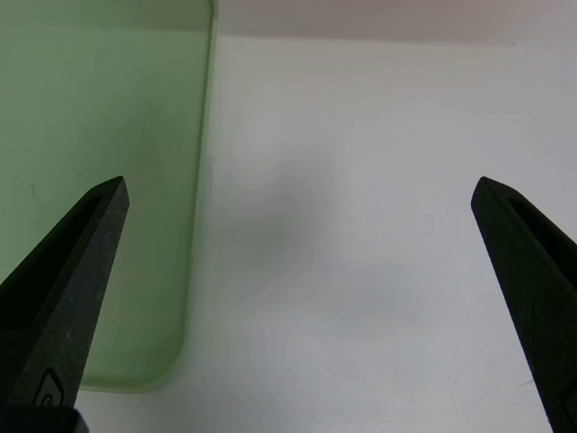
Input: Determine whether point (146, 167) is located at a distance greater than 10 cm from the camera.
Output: yes
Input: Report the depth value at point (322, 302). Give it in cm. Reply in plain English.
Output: The depth of point (322, 302) is 26.8 cm.
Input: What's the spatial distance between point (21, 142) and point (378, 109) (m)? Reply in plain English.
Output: The Euclidean distance from point (21, 142) to point (378, 109) measures 0.230 m.
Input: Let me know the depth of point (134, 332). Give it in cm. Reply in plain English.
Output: Seen from the camera, point (134, 332) lies at a depth of 25.9 cm.
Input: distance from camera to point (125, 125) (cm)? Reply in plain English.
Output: In camera coordinates, point (125, 125) has a depth of 28.3 cm.
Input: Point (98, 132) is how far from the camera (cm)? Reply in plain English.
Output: The z-distance from the camera to point (98, 132) is 28.1 cm.
